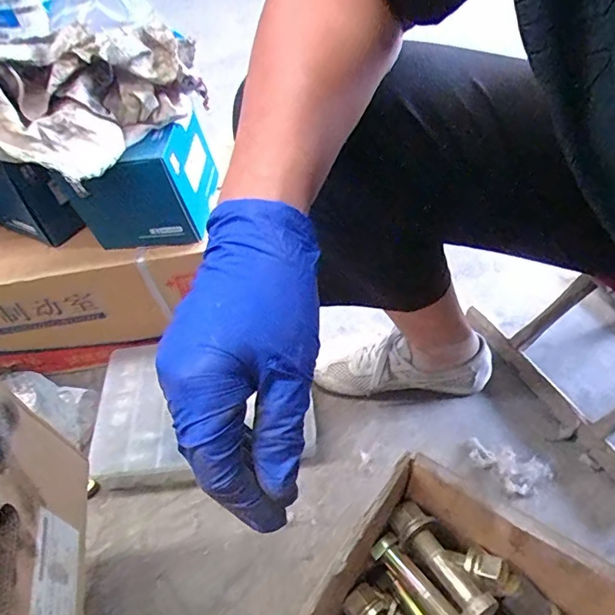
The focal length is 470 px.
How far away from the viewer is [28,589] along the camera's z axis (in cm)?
30.1

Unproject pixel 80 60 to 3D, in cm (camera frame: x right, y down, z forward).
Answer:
(-22.2, -24.1, 47.1)

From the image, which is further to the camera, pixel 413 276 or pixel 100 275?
pixel 100 275

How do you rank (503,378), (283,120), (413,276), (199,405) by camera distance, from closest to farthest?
1. (199,405)
2. (283,120)
3. (413,276)
4. (503,378)

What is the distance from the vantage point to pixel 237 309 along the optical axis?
0.207 meters

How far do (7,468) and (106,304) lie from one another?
36.3 cm

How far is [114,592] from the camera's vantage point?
0.540 m

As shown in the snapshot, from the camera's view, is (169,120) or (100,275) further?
(100,275)

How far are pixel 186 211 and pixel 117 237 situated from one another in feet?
0.322

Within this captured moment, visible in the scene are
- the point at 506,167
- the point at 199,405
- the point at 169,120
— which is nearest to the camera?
the point at 199,405

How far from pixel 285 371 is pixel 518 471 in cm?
49.9

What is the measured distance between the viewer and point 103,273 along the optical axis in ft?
2.024

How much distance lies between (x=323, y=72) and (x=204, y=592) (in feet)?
1.801

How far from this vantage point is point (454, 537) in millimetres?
476

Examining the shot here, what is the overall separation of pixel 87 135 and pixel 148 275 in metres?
0.190

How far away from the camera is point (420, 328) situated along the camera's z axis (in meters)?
0.608

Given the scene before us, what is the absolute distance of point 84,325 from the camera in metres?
0.681

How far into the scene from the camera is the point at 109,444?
0.616 metres

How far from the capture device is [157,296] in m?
0.658

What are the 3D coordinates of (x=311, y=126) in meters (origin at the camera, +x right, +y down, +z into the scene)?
(0.002, -0.096, 0.257)

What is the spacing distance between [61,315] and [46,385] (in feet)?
0.335

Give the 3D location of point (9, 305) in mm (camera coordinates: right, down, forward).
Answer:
(-395, -2, 622)

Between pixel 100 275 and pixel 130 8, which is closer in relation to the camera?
pixel 100 275
